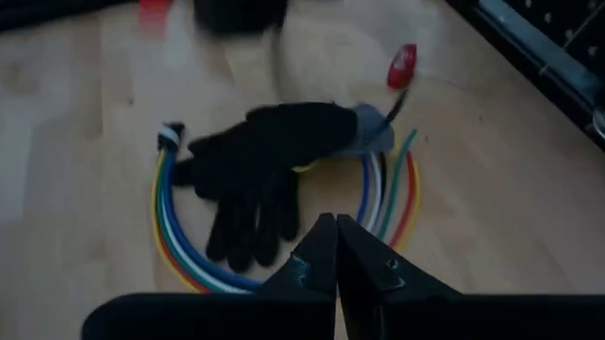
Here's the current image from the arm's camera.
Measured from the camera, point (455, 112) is 36.5 centimetres away.
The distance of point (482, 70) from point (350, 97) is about 17.6 centimetres.
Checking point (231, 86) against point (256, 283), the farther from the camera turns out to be point (231, 86).
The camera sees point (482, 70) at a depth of 39.8 centimetres.
